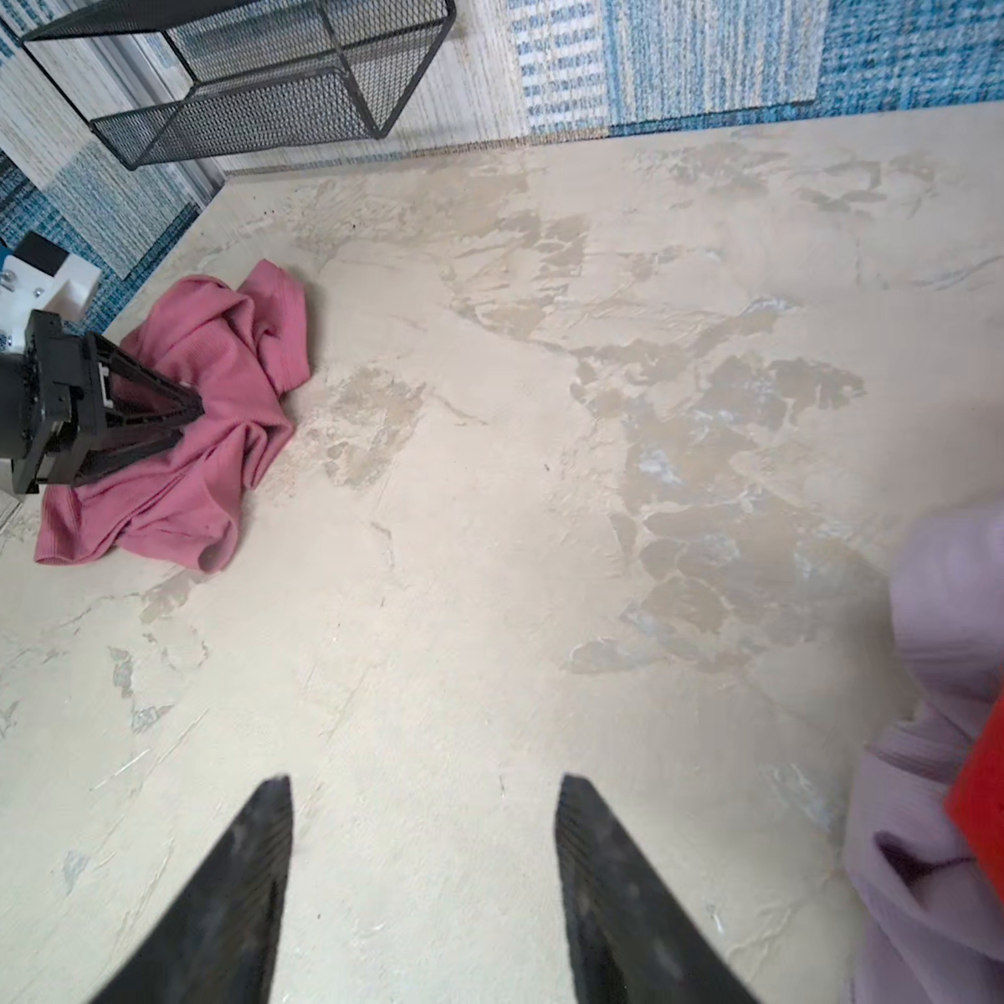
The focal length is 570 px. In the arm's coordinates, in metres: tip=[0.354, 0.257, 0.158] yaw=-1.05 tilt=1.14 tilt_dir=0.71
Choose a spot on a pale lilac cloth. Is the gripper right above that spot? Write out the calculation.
Pale lilac cloth: pixel (981, 562)
Going straight down, the gripper lands at: (576, 881)
Error right in the image ≈ 0.128 m
Error up in the image ≈ 0.058 m
Image right, in the arm's axes = (cos(yaw), sin(yaw)) = (cos(-1.05), sin(-1.05)) = (0.498, -0.867)
Image up, in the arm's axes = (-sin(yaw), cos(yaw)) = (0.867, 0.498)
Move = error right · image right + error up · image up = 0.128 · (0.498, -0.867) + 0.058 · (0.867, 0.498) = (0.114, -0.082) m
Target = tip + move = (0.354, 0.257) + (0.114, -0.082) = (0.468, 0.175) m
Distance to move = √(0.114² + (-0.082)²) = 0.140 m
Lined up (within 0.02 m)? 0.140 ≥ 0.02, so no
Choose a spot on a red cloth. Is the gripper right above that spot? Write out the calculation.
Red cloth: pixel (217, 336)
Going straight down, the gripper lands at: (576, 881)
Error right in the image ≈ -0.190 m
Error up in the image ≈ 0.308 m
Image right, in the arm's axes = (cos(yaw), sin(yaw)) = (cos(-1.05), sin(-1.05)) = (0.498, -0.867)
Image up, in the arm's axes = (-sin(yaw), cos(yaw)) = (0.867, 0.498)
Move = error right · image right + error up · image up = -0.190 · (0.498, -0.867) + 0.308 · (0.867, 0.498) = (0.172, 0.318) m
Target = tip + move = (0.354, 0.257) + (0.172, 0.318) = (0.526, 0.575) m
Distance to move = √(0.172² + 0.318²) = 0.362 m
Lined up (within 0.02 m)? 0.362 ≥ 0.02, so no
